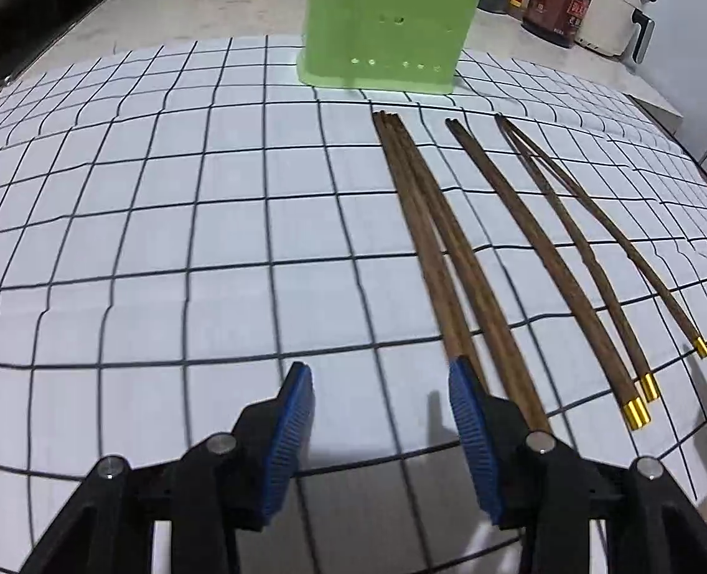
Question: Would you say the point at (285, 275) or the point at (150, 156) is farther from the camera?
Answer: the point at (150, 156)

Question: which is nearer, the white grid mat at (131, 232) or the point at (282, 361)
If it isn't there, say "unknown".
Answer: the point at (282, 361)

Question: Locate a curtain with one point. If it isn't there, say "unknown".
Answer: unknown

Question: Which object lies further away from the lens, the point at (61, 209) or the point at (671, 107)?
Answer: the point at (671, 107)

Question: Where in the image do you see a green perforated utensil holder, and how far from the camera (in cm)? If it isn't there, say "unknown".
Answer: (393, 14), 23.8 cm

